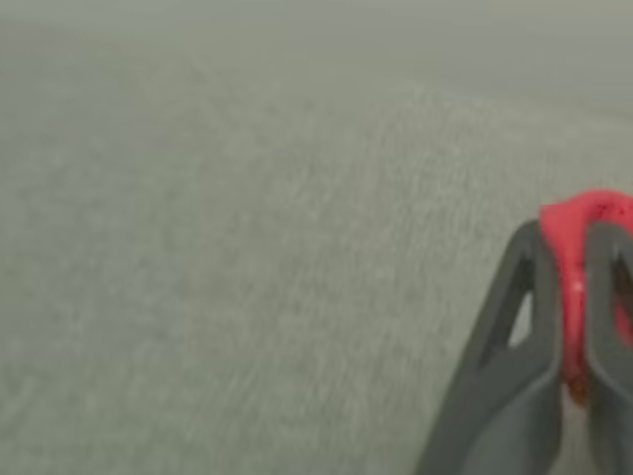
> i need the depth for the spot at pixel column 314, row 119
about 10.3 in
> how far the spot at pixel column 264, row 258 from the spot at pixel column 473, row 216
about 2.2 in
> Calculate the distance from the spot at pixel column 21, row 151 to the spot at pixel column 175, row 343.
about 3.5 in
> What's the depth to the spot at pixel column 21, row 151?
about 9.7 in
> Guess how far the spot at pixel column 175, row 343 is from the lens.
about 7.4 in
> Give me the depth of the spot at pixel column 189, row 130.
about 10.0 in
